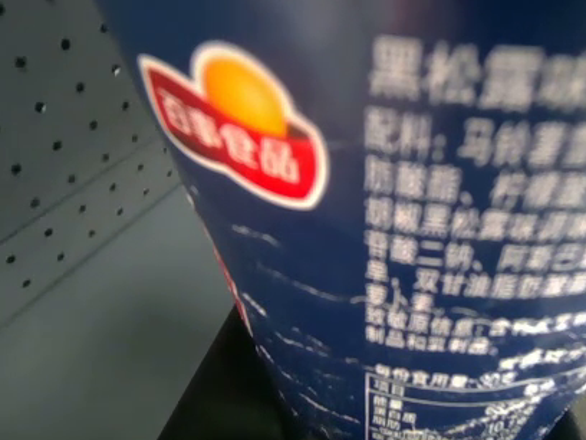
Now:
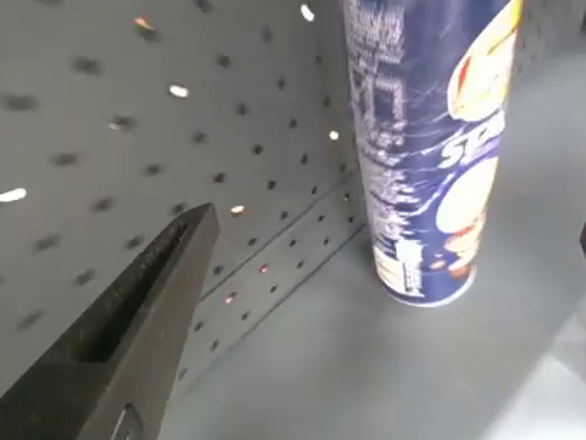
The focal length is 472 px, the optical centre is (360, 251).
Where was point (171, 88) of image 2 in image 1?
out of view
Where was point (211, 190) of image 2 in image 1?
out of view
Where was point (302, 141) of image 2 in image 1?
[52, 125]
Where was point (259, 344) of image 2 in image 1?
[8, 343]
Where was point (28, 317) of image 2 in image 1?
out of view
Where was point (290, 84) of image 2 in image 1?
[32, 63]
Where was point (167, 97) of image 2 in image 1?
out of view
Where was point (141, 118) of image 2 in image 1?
out of view
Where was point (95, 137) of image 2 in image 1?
out of view
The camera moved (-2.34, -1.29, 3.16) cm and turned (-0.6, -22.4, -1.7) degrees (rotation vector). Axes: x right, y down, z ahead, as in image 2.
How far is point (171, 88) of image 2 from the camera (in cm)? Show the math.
In image 1: out of view, so can't triangulate
Depth ≈ 19.1 cm
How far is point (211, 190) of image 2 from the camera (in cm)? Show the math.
In image 1: out of view, so can't triangulate
Depth ≈ 23.2 cm
